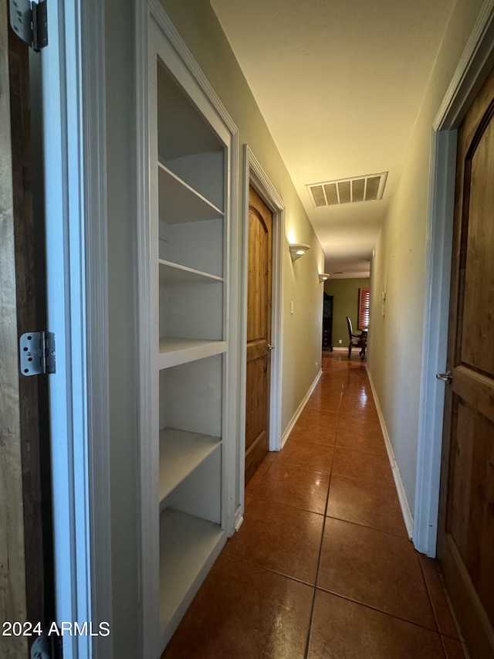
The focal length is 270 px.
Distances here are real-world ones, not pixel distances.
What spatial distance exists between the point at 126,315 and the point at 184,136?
3.18 feet

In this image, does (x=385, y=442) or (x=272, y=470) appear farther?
(x=385, y=442)

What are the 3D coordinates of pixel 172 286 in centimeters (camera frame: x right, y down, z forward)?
(-40, -23, 146)

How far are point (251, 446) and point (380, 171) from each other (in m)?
2.62

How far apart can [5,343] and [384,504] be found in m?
2.12

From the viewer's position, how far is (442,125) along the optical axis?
1252 mm

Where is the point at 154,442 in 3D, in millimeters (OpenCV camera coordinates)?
(-304, 371, 895)

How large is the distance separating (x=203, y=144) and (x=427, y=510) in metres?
2.13

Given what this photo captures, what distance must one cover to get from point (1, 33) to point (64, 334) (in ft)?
2.32

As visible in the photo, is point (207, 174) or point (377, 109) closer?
point (207, 174)

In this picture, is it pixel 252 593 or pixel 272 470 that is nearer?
pixel 252 593

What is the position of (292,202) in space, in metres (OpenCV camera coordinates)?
(0.45, -1.26, 2.71)

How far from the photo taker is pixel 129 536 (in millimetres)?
819

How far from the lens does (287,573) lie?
1266mm

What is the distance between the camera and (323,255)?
560 cm

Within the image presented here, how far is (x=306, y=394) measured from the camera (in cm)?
381

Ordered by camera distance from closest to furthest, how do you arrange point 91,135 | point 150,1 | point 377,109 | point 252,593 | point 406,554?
point 91,135 → point 150,1 → point 252,593 → point 406,554 → point 377,109

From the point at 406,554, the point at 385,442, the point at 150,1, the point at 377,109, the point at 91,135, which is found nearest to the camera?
the point at 91,135

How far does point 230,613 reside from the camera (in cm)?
109

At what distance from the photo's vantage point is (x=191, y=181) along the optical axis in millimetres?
1382

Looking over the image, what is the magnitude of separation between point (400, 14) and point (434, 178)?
68 cm

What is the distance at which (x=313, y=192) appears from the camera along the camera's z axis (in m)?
2.91

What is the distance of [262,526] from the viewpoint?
155cm
